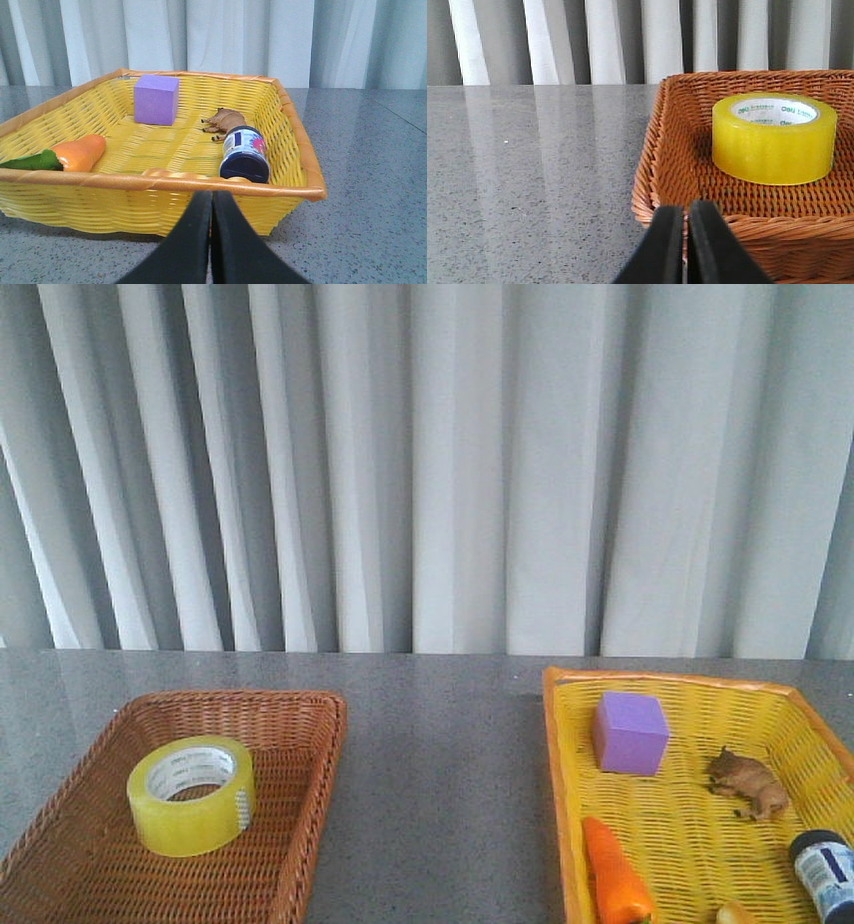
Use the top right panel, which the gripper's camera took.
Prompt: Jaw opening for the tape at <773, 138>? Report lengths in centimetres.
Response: It's about 10.9 centimetres across.

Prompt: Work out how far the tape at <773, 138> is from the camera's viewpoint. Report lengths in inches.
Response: Depth: 15.6 inches.

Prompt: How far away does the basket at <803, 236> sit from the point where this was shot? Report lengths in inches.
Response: Approximately 10.1 inches.

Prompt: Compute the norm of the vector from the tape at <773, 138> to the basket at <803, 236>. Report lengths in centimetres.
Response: My estimate is 14.9 centimetres.

